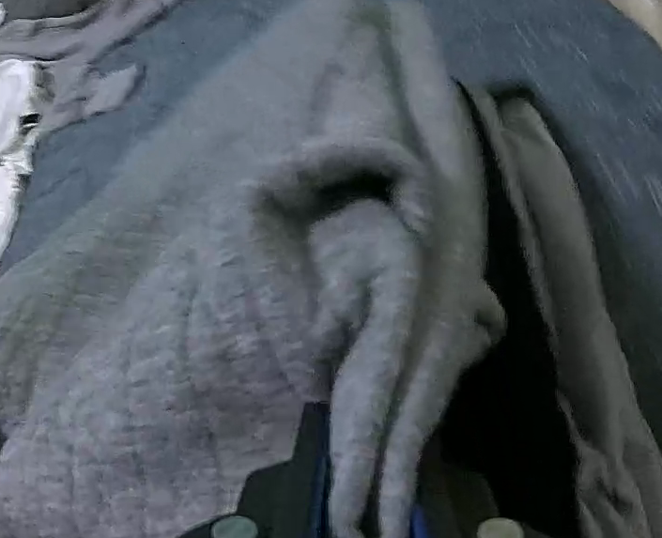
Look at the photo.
(1) How much more distant from the viewpoint is the point at (x=25, y=89) than the point at (x=595, y=123)? Measure in centimetres.
Solution: 45.9 cm
(2) Find the distance between the point at (x=104, y=253) and the point at (x=595, y=123). Measure in centimetres.
Solution: 25.9 cm
(3) Which one is closer up, the point at (x=87, y=267) or the point at (x=88, y=493)?
Solution: the point at (x=88, y=493)
(4) Along the viewing direction, how far away is the point at (x=62, y=50)? Measure in centimetres.
Solution: 81.6 cm
